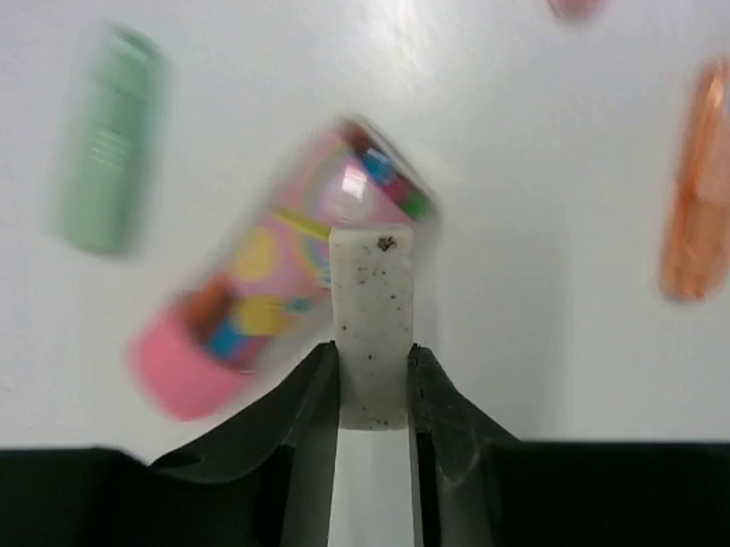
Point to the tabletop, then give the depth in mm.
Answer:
[545, 140], 203 mm

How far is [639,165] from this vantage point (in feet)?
0.656

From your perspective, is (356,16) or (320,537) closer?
(320,537)

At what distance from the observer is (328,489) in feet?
0.428

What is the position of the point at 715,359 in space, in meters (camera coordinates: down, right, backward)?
(0.035, 0.142, -0.211)

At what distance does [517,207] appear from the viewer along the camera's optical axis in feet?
0.687

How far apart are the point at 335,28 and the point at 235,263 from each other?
0.095 m

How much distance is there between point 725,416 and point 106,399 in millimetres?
268

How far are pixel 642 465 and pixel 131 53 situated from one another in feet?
0.755

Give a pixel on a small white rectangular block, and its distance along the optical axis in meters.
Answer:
(371, 293), 0.136 meters

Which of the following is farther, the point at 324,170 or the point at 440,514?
the point at 324,170

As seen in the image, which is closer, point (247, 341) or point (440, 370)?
point (440, 370)

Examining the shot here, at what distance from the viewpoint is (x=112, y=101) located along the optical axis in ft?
0.704

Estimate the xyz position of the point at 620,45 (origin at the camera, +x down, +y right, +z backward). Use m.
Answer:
(-0.082, 0.092, -0.193)

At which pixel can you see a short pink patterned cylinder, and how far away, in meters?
(272, 314), 0.204 meters

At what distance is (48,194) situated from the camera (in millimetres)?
234

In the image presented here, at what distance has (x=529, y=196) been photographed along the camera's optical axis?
0.208 m

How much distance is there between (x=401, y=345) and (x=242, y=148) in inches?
4.63

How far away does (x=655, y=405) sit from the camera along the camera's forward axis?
21.8cm

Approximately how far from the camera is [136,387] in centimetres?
24.8
